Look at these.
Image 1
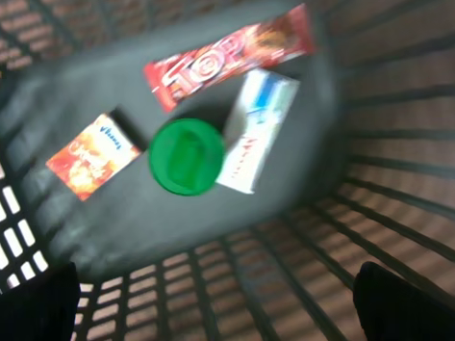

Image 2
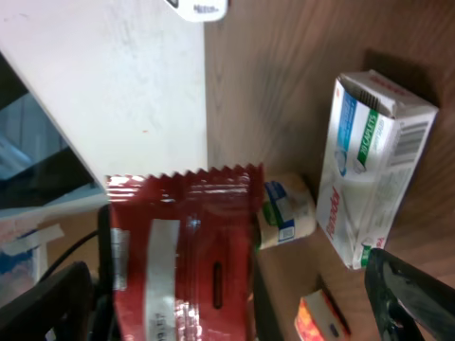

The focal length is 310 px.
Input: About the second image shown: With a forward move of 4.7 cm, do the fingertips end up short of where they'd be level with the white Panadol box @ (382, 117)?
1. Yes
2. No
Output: 1.
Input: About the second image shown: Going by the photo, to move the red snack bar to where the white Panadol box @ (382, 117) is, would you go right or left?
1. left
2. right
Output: 2.
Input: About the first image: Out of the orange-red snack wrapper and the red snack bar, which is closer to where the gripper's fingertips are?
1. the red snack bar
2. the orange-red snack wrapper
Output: 2.
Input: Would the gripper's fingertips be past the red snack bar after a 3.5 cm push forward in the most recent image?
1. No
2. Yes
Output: 2.
